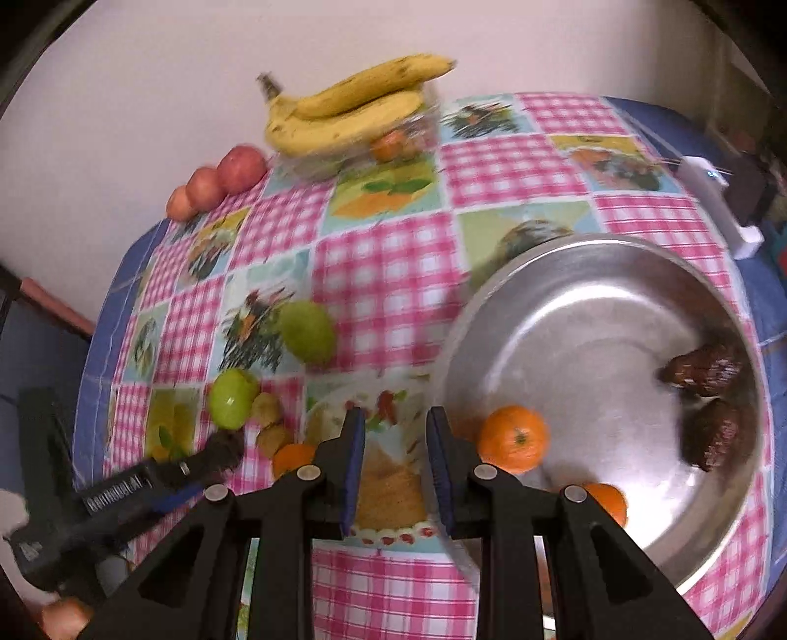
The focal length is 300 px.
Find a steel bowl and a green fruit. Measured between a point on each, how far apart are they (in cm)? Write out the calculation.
Steel bowl: at (572, 332), depth ≈ 16.9 cm
Green fruit: at (307, 330), depth ≈ 19.6 cm
Difference in the image plane ≈ 17.2 cm
Depth difference = 19.6 - 16.9 = 2.7 cm
Total distance = sqrt(difference in the image plane^2 + depth difference^2) = sqrt(17.2^2 + 2.7^2) = 17.4 cm
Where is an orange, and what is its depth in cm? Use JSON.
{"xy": [515, 436], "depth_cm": 13.5}
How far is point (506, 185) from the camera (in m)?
0.221
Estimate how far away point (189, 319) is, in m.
0.303
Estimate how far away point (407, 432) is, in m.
0.182
